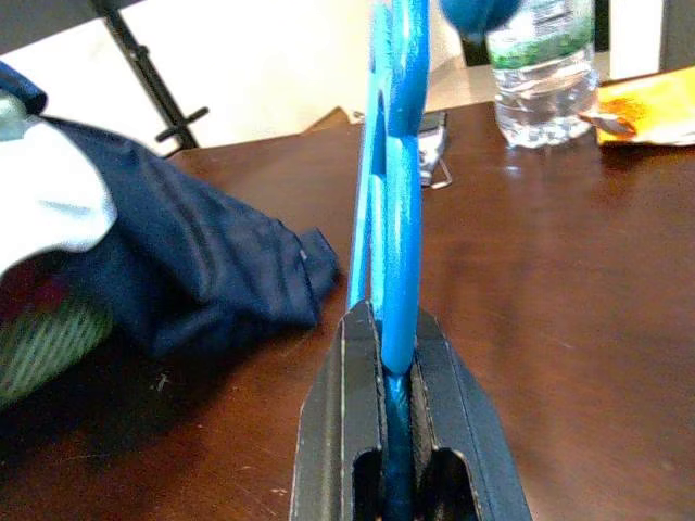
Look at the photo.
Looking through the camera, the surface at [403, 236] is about 7 cm away.
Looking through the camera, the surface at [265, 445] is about 25 cm away.
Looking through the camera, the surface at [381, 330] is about 9 cm away.
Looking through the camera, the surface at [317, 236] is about 37 cm away.
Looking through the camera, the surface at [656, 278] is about 25 cm away.
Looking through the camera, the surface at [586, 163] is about 36 cm away.
